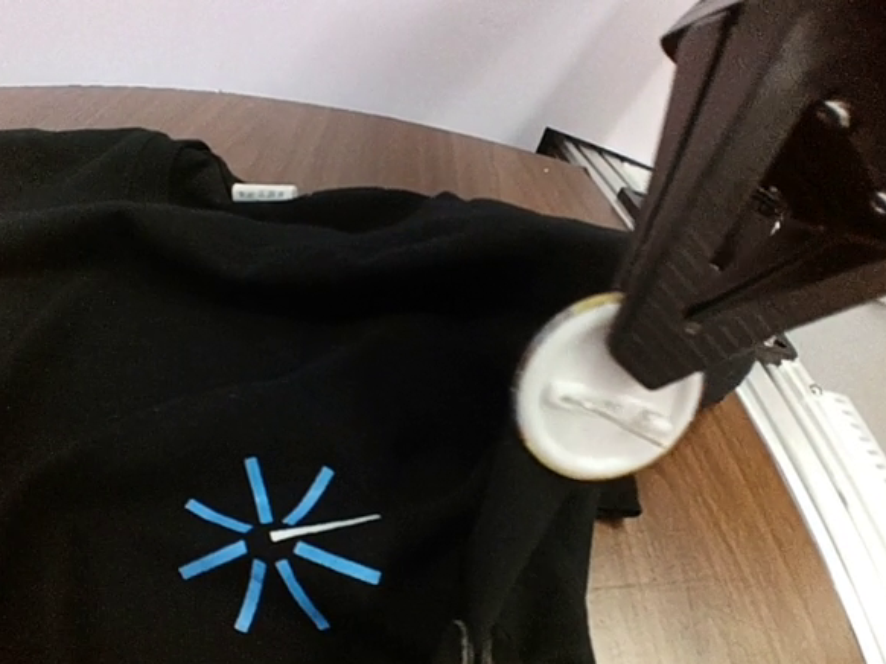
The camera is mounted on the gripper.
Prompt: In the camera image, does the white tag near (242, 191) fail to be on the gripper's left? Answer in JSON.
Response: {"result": "no"}

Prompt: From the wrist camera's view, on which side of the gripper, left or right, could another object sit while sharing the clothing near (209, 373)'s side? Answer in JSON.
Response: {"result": "left"}

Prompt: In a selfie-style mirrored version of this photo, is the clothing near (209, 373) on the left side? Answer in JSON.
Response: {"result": "no"}

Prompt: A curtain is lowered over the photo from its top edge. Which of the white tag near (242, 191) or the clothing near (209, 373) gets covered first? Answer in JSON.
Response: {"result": "the white tag"}

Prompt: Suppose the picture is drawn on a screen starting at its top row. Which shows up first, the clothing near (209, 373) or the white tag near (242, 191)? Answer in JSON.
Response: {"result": "the white tag"}

